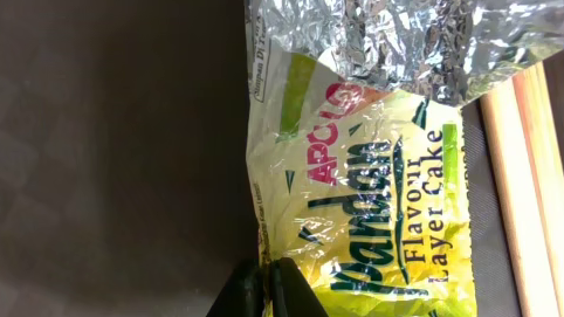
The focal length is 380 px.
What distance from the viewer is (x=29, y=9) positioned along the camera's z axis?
9.8cm

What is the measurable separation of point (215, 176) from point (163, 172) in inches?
0.58

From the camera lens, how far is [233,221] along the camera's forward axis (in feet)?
0.36

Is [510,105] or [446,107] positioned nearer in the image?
[446,107]

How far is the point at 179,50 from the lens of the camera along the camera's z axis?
0.10 metres

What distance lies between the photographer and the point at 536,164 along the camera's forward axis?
0.11 m

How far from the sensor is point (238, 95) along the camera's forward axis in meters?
0.10

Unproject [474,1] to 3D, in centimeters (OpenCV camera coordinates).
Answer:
(4.4, -3.6, 8.6)

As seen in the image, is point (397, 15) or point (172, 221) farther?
point (172, 221)

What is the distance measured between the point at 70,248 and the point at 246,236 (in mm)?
51

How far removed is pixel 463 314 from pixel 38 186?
113 mm

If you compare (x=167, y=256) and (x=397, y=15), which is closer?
(x=397, y=15)

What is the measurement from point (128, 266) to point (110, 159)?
31mm

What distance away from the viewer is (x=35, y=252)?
0.11 metres

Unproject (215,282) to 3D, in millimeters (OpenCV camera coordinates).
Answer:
(-19, 36, 111)

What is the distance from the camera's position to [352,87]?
0.08 metres

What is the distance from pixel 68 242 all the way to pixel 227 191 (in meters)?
0.05

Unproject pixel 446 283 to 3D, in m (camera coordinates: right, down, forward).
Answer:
(0.035, 0.026, 0.083)

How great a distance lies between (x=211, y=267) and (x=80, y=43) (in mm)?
72

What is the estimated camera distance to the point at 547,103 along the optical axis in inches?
4.16

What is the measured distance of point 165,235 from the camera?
4.27 inches
